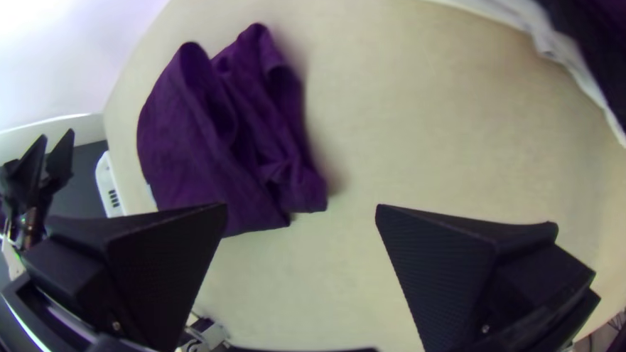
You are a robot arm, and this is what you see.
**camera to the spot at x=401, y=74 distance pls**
About 0.183 m.

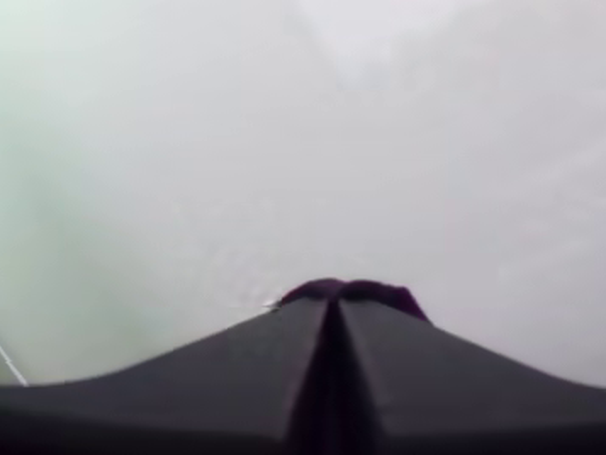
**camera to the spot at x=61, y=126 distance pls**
About 0.677 m.

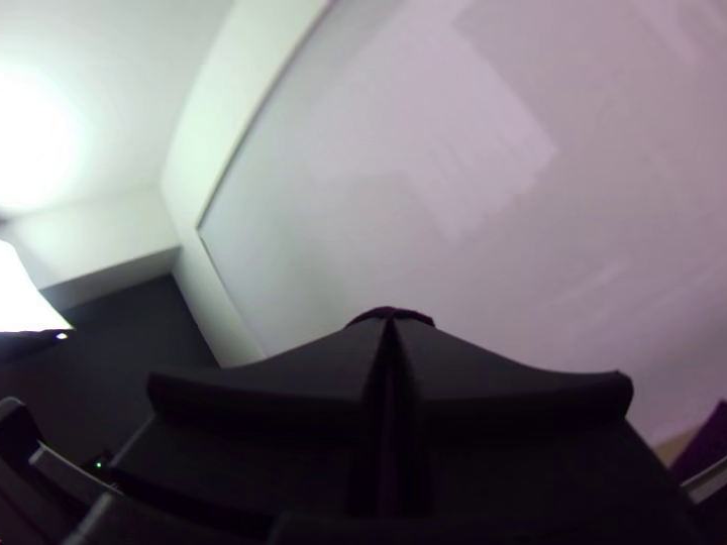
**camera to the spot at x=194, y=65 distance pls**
About 1.038 m.

